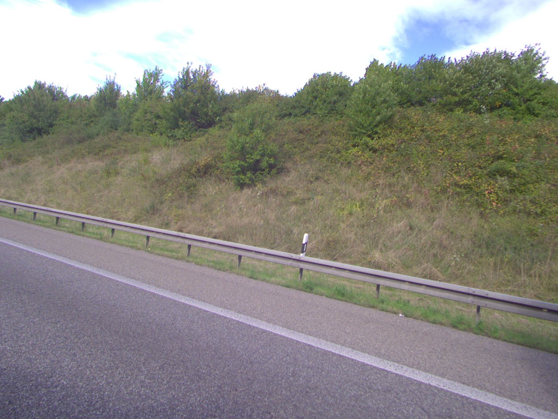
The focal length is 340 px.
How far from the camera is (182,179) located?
66.8 feet

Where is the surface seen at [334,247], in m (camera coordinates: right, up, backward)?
(1.98, -1.30, -12.47)

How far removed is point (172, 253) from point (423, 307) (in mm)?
7634

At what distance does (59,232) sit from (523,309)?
1417 cm

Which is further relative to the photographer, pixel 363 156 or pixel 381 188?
pixel 363 156

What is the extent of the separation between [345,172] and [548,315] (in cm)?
1305

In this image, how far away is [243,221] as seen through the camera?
15.1m

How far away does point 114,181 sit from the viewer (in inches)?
926

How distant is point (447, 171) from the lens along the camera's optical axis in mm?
15564

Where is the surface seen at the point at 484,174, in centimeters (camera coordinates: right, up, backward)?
(809, 134, -1404)

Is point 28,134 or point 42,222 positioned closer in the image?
point 42,222

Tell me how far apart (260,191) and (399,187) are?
6.39 meters

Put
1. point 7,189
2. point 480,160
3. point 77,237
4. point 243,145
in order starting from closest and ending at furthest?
point 77,237 < point 480,160 < point 243,145 < point 7,189

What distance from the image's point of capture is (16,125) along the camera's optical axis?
39897 millimetres

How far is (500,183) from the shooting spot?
13.7m

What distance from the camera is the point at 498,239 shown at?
11884 millimetres

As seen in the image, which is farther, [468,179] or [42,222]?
[42,222]

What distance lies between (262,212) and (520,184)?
10385 mm

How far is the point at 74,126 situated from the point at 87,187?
15064 mm

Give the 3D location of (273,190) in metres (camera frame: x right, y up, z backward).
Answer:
(-0.28, 0.92, -17.37)

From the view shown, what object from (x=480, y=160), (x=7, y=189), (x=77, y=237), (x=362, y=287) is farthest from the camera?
(x=7, y=189)

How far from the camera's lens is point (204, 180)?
803 inches

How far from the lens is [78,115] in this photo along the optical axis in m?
39.7
